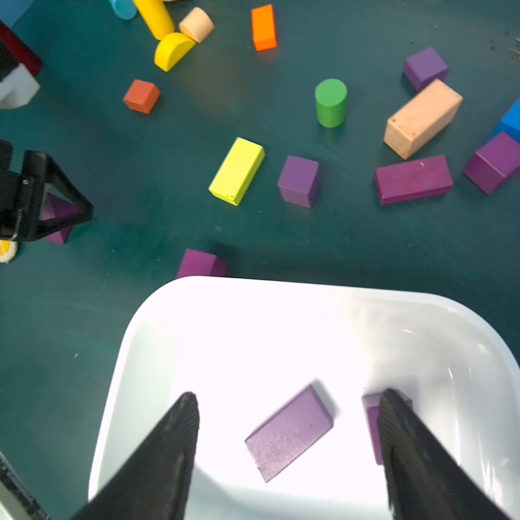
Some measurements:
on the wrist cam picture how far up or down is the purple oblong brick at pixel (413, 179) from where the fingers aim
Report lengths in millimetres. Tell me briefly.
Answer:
23 mm up.
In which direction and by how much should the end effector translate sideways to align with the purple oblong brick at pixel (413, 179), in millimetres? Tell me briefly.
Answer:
Best guess: 113 mm to the right.
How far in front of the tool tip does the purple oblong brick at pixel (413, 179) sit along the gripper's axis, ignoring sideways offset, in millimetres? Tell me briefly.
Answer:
192 mm.
